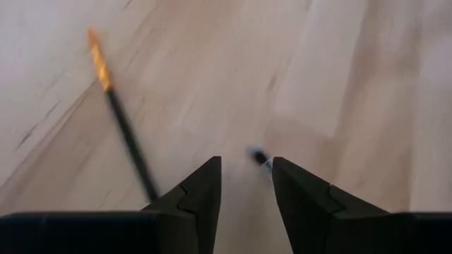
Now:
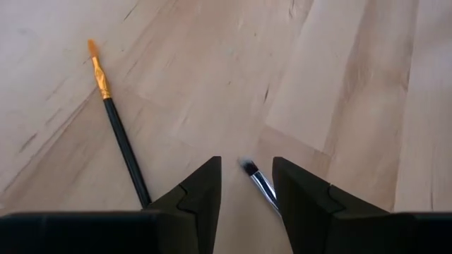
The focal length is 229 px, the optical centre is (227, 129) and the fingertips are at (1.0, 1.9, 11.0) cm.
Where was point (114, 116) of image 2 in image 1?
[116, 107]
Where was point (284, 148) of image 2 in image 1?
[293, 137]
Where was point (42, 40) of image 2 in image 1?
[42, 30]
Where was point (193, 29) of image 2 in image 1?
[195, 17]
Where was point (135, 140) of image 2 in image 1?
[139, 131]
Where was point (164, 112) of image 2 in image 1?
[168, 102]
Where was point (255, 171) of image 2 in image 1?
[265, 160]
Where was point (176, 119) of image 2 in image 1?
[180, 109]
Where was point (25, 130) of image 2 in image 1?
[24, 122]
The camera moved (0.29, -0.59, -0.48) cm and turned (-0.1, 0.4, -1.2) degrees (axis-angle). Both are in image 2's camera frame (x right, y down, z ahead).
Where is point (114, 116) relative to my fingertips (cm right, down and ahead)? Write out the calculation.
Match in image 1: (116, 107)
Lens distortion: small
Without the rotation = (116, 107) rotated by (0.1, -0.4, 1.2) degrees = (114, 104)
Disparity in y = 104 - 116 = -12 px
Pixels from centre = 104 - 129 = -25 px
Depth = (focal length · move down - pixels from centre · move ahead) / disparity = (229 · (-0.59) - (-25) · (-0.48)) / (-12) = (-135.11 - 12) / (-12) = -147.11 / (-12) = 12.3 cm
Right of the camera = (x - centre x) · depth / focal length = (114 - 227) · 12.3 / 229 = -6.1 cm
Down from the camera = (y - centre y) · depth / focal length = (116 - 129) · 12.3 / 229 = -0.7 cm
From the fingertips = (right, down, depth) - fingertips = (-6.1, -0.7, 12.3) - (1.0, 1.9, 11.0) = (-7.1, -2.6, 1.3) cm
Would the fingertips close on that exact spot? no
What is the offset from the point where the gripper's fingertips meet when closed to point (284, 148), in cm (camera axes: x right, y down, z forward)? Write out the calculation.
Match in image 1: (293, 137)
Lens distortion: small
Without the rotation = (293, 137) rotated by (0.1, -0.4, 1.2) degrees = (291, 138)
Disparity in y = 138 - 148 = -10 px
Pixels from centre = 138 - 129 = 9 px
Depth = (focal length · move down - pixels from centre · move ahead) / disparity = (229 · (-0.59) - 9 · (-0.48)) / (-10) = (-135.11 - (-4.32)) / (-10) = -130.79 / (-10) = 13.1 cm
Right of the camera = (x - centre x) · depth / focal length = (284 - 227) · 13.1 / 229 = 3.3 cm
Down from the camera = (y - centre y) · depth / focal length = (148 - 129) · 13.1 / 229 = 1.1 cm
From the fingertips = (right, down, depth) - fingertips = (3.3, 1.1, 13.1) - (1.0, 1.9, 11.0) = (2.3, -0.8, 2.1) cm
Would the fingertips close on that exact spot? no
